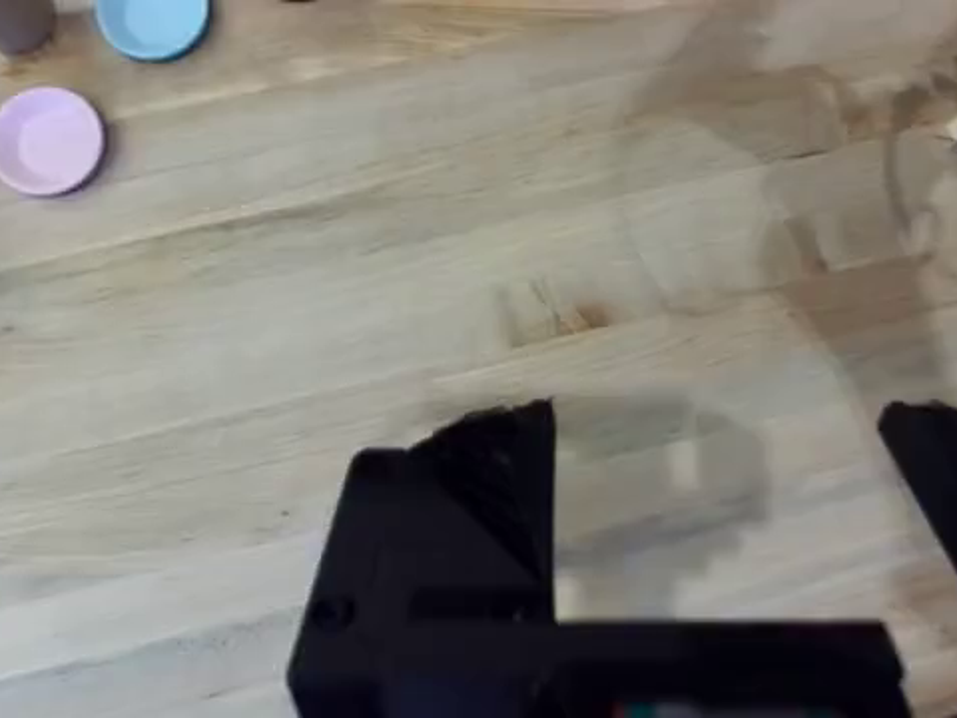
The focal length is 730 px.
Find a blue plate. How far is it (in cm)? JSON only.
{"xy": [154, 28], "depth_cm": 53.4}
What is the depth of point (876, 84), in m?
0.548
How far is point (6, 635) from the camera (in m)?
0.486
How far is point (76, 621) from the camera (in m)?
0.488
